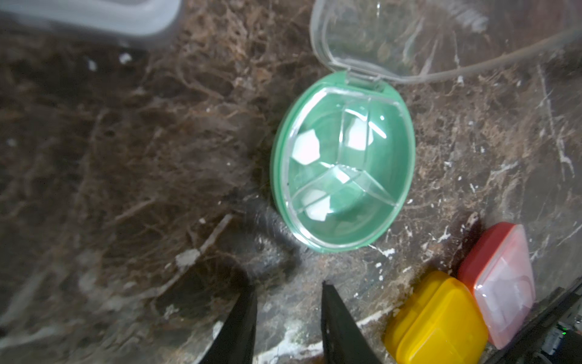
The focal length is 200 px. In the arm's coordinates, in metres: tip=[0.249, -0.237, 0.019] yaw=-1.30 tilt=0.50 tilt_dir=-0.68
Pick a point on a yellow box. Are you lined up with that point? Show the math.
Yellow box: pixel (437, 330)
Where the gripper would land: (280, 283)
Gap right in the image ~ 0.104 m
Gap up in the image ~ -0.051 m
Image right, in the arm's axes = (cos(yaw), sin(yaw)) = (cos(-1.30), sin(-1.30)) = (0.267, -0.964)
Image up, in the arm's axes = (-sin(yaw), cos(yaw)) = (0.964, 0.267)
Move = gap right * image right + gap up * image up = 0.104 * (0.267, -0.964) + (-0.051) * (0.964, 0.267) = (-0.021, -0.114) m
Goal = tip + move = (0.249, -0.237) + (-0.021, -0.114) = (0.228, -0.351) m
Length of the move = sqrt((-0.021)**2 + (-0.114)**2) = 0.116 m
Lined up (within 0.02 m)? 0.116 >= 0.02, so no
